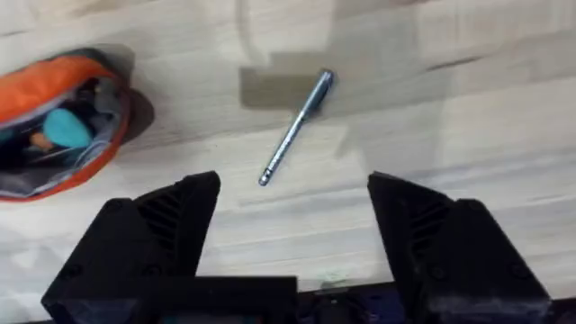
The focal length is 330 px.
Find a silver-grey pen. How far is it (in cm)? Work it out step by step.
Pixel: (295, 128)
Edge pixels: (263, 186), (331, 71)
Apparent size = √((331 − 263)² + (186 − 71)²) = 134 px
Physical size ≈ 14.1 cm
Depth = focal length × physical size ÷ apparent size = 330 × 14.1 ÷ 134 = 34.7 cm
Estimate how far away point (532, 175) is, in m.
0.35
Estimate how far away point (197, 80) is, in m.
0.32
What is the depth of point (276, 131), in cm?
33.8
